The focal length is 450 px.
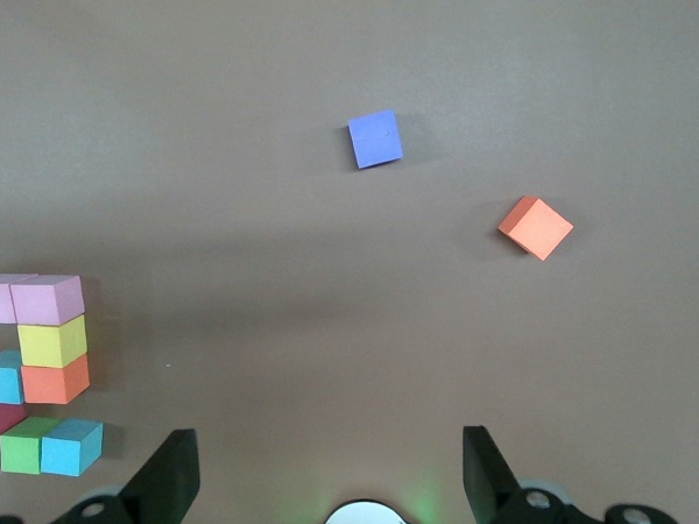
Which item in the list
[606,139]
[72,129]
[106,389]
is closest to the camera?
[606,139]

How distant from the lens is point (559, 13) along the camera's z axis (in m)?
0.578

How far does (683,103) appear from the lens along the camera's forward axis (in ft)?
1.935

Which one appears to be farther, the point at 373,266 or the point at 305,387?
the point at 305,387

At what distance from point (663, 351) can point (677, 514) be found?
298 millimetres

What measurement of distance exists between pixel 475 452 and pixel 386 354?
1.846ft

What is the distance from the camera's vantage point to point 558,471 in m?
0.717

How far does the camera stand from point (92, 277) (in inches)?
27.34

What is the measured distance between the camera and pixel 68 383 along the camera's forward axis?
0.676 m

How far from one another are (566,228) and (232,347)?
1.682 ft

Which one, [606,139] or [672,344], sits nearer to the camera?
[606,139]

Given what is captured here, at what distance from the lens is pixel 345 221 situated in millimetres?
651

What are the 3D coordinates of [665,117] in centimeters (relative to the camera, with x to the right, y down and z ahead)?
(42.7, -19.6, 59.5)

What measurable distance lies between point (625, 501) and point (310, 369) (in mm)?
566

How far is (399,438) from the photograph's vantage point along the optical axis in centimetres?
72.1

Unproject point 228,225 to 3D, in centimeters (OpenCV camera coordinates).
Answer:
(-17.5, -5.3, 66.3)

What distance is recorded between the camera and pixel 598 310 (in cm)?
65.6

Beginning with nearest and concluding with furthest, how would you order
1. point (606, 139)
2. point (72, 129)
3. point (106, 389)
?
1. point (606, 139)
2. point (72, 129)
3. point (106, 389)

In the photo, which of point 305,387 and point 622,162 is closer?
point 622,162

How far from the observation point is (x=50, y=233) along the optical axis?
0.684 m

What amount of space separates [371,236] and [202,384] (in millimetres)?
360

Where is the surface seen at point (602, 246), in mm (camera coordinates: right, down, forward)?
(365, -23, 636)

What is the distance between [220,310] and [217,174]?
20.4 centimetres
